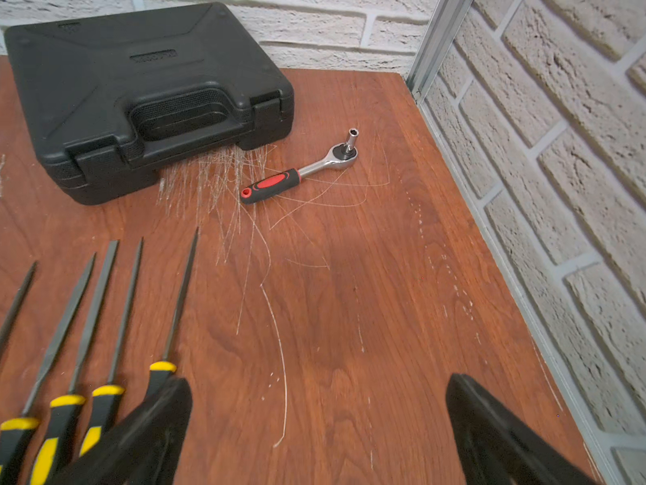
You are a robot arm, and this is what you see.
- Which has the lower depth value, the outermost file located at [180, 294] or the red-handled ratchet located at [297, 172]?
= outermost file
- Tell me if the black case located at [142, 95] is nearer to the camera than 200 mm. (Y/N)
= N
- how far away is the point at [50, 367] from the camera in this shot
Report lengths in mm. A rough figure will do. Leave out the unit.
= 196
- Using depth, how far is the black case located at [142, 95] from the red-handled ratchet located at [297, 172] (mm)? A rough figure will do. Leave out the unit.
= 158
